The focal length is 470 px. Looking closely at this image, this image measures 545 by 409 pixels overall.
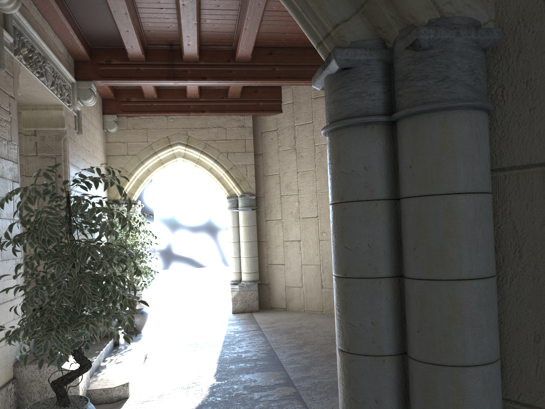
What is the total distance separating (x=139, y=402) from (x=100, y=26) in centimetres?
358

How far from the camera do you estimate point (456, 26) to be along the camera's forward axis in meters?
1.27

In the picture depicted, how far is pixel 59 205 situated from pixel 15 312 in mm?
580

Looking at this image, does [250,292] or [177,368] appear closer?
[177,368]

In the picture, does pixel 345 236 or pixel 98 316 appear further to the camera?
pixel 98 316

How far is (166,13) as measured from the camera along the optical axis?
14.9ft

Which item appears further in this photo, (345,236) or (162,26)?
(162,26)

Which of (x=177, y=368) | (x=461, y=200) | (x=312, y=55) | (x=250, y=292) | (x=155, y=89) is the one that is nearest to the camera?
(x=461, y=200)

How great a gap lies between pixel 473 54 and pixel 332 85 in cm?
41

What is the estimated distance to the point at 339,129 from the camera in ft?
4.76

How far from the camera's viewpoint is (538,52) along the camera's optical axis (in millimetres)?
1295

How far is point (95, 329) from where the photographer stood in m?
2.38

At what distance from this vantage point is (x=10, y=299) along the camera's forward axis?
10.4ft

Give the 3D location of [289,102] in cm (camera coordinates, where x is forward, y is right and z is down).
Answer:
(692, 25, -182)

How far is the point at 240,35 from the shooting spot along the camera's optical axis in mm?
4709

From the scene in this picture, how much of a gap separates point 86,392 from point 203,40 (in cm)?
376

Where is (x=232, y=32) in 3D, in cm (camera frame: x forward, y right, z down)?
(503, -43, -207)

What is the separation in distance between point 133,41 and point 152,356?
124 inches

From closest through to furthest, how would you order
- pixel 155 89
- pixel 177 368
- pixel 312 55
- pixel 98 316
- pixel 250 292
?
pixel 98 316
pixel 177 368
pixel 312 55
pixel 155 89
pixel 250 292

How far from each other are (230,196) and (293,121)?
4.78 ft

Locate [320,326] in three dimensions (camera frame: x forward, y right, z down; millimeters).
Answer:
(5772, 590, 1226)

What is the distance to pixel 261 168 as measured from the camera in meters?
7.26

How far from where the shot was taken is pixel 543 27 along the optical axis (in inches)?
50.6
